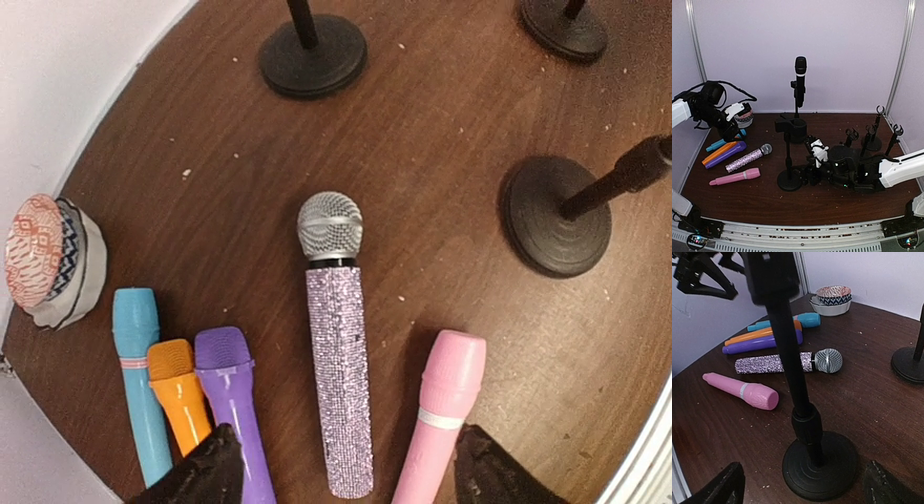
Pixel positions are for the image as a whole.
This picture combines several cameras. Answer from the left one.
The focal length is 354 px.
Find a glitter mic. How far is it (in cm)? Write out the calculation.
Position in the image: (338, 358)
Endpoints: (311, 345), (366, 344)
Span in pixels = sqrt((366 - 311)**2 + (345 - 344)**2) = 55 px
True span ~ 4.0 cm
Depth = focal length * true span / span in pixels = 354 * 4.0 / 55 = 25.7 cm
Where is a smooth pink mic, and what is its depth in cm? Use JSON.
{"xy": [441, 421], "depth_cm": 23.1}
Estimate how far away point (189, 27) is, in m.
0.350
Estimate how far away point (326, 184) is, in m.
0.302
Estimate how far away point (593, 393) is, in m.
0.253
